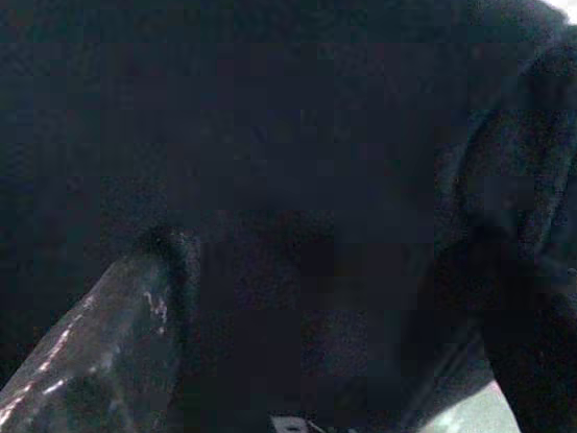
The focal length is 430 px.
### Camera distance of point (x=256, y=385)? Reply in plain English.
The distance from the camera to point (x=256, y=385) is 4.6 inches.

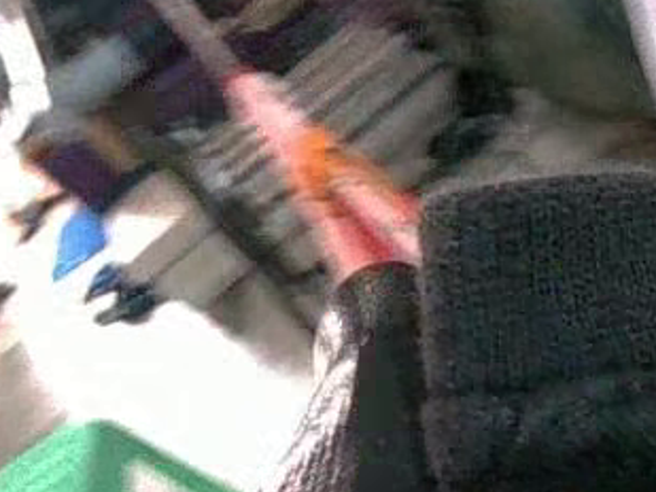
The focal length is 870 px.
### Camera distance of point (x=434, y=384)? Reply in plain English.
The distance from the camera to point (x=434, y=384) is 2.3 inches.

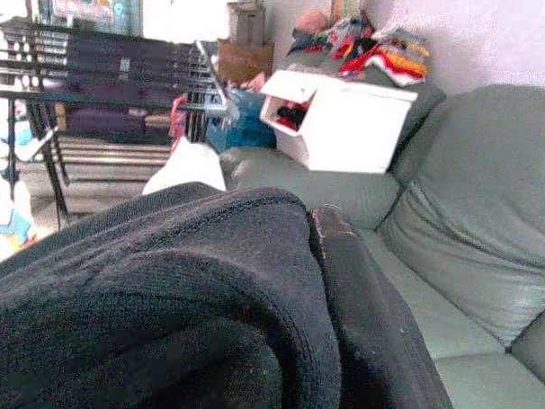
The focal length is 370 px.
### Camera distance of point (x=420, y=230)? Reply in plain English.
The distance from the camera to point (x=420, y=230) is 40.9 inches.

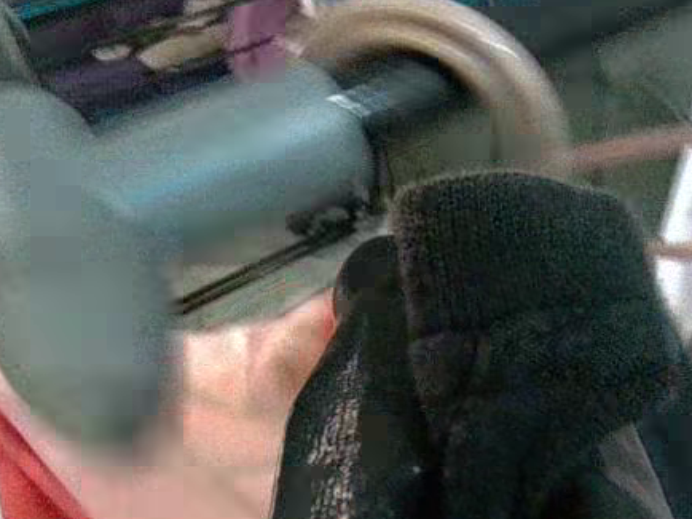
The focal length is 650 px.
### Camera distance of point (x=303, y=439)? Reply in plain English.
The distance from the camera to point (x=303, y=439) is 2.5 inches.

